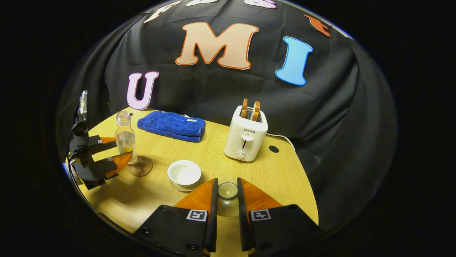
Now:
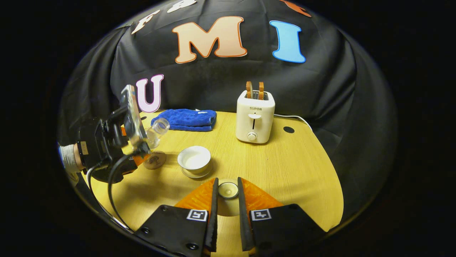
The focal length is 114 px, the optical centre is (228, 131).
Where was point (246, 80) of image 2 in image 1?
[243, 96]
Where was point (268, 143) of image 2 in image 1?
[254, 161]
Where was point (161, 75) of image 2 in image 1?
[157, 73]
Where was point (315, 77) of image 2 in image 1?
[310, 102]
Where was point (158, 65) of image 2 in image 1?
[156, 62]
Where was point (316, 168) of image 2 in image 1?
[295, 188]
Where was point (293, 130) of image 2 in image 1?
[277, 150]
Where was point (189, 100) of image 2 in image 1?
[179, 104]
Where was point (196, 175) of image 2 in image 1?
[185, 188]
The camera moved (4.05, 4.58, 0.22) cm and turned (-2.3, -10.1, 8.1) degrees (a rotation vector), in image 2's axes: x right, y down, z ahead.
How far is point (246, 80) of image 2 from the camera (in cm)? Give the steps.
Same point in image 1: (243, 96)
Lens distortion: too large to triangulate
Depth by eye ≈ 51.5 cm
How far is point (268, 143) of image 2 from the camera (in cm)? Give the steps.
Same point in image 1: (254, 161)
Lens distortion: too large to triangulate
Depth by eye ≈ 40.3 cm
